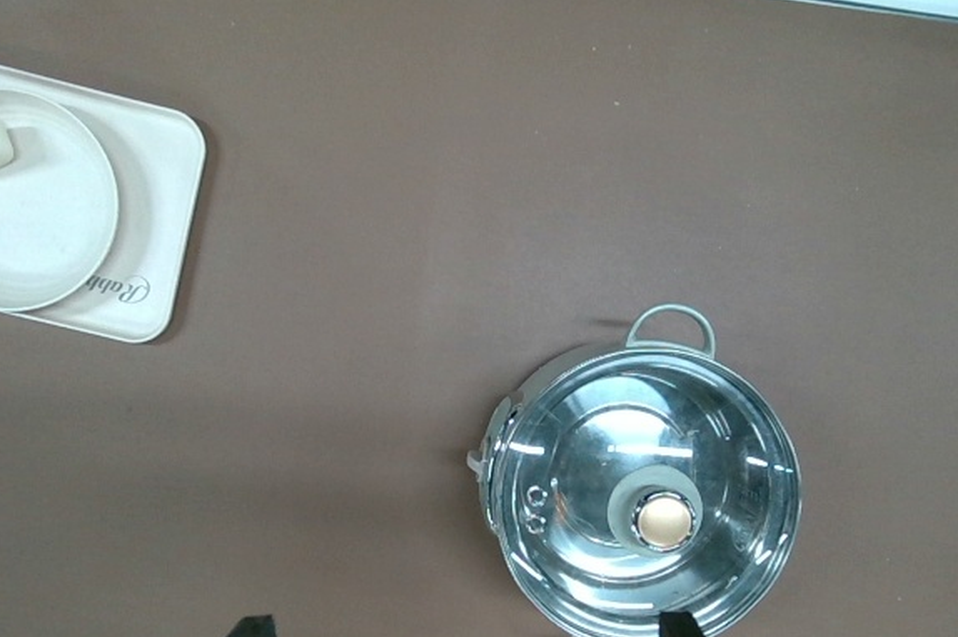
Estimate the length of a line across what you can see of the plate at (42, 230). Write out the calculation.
True size ≈ 18.8 cm
Edges: (46, 100), (46, 305)
Apparent size = 305 − 100 = 205 px
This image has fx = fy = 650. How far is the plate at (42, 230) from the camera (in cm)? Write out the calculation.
Distance = focal length × true size ÷ apparent size = 650 × 18.8 ÷ 205 = 59.6 cm
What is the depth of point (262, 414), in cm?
62.3
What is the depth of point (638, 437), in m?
0.609
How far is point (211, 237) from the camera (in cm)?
61.0
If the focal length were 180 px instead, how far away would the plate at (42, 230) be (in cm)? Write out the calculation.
Distance = focal length × true size ÷ apparent size = 180 × 18.8 ÷ 205 = 16.5 cm
